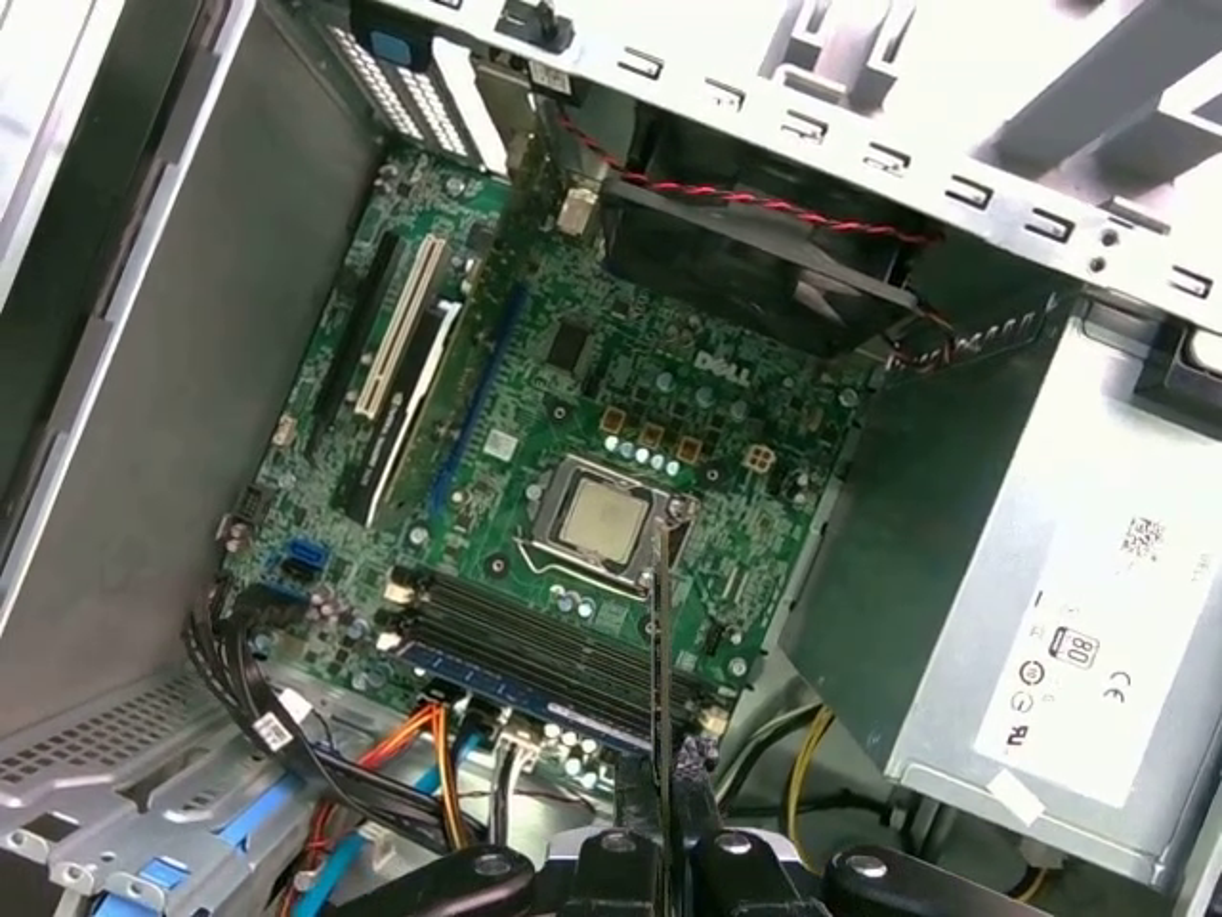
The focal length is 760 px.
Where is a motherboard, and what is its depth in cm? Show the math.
Pixel: (503, 409)
Endpoints: (306, 355), (793, 575)
Apparent size = sqrt((793 - 306)^2 + (575 - 355)^2) = 534 px
Real size ≈ 24.3 cm
Distance from the camera = focal length * real size / apparent size = 760 * 24.3 / 534 = 34.6 cm
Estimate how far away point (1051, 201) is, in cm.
18.6
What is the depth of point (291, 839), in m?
0.272
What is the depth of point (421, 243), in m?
0.344
